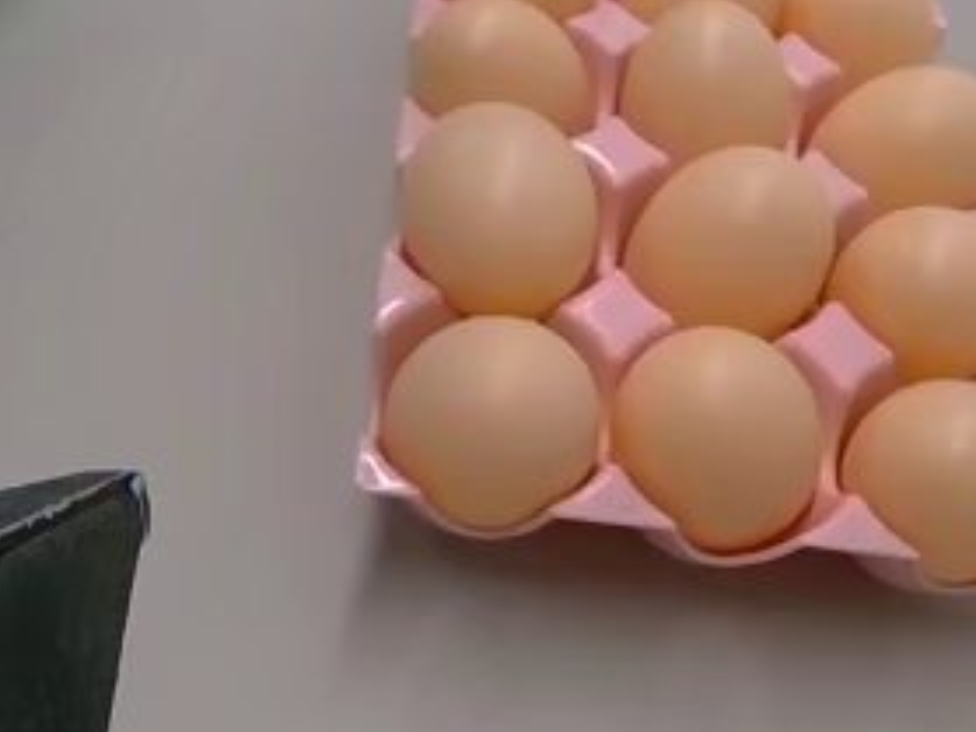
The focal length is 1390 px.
Q1. In this photo, which edge of the light orange-tan egg @ column 718, row 429 faces toward the tan egg @ column 942, row 457: right or left?
(A) left (B) right
A1. B

Q2. Knock the tan egg @ column 942, row 457 into the light orange-tan egg @ column 718, row 429: which way does the light orange-tan egg @ column 718, row 429 go on camera, left or right?
(A) right (B) left
A2. B

